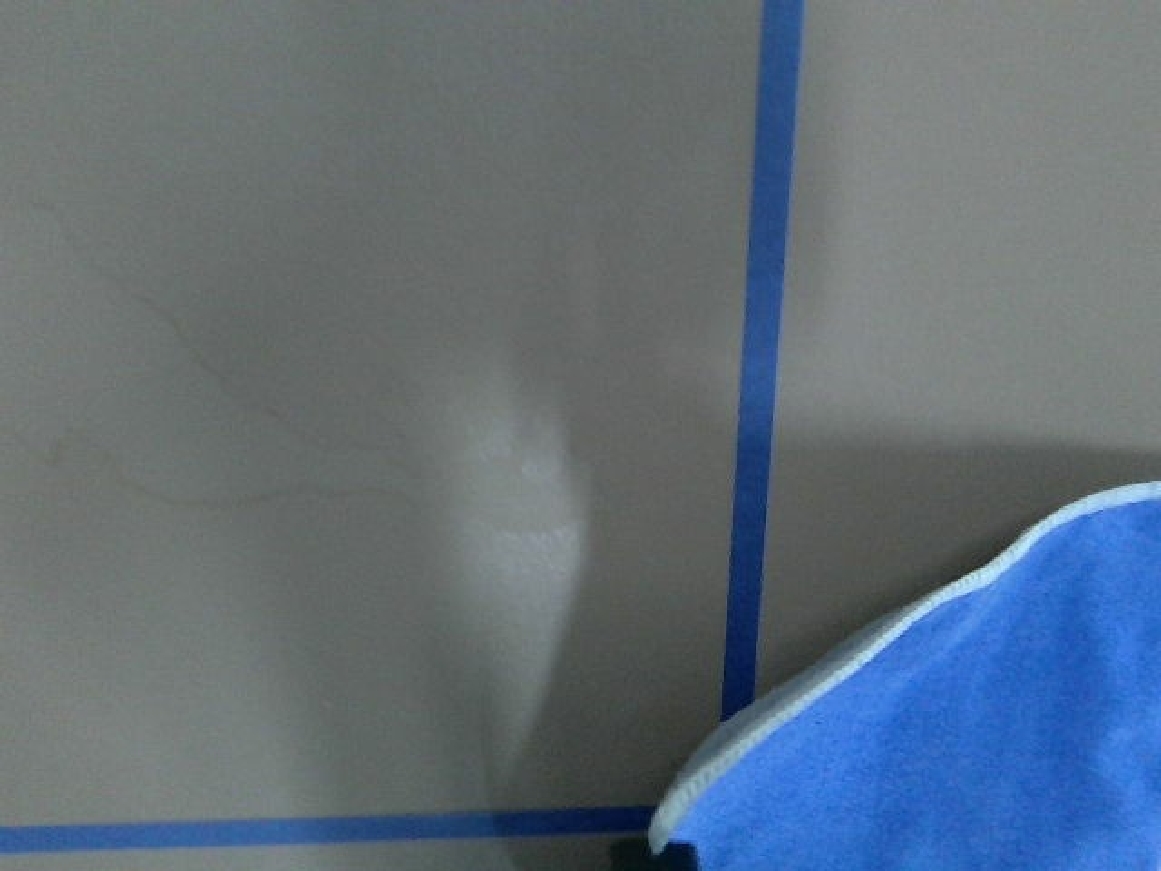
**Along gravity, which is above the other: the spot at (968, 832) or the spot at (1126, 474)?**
spot at (968, 832)

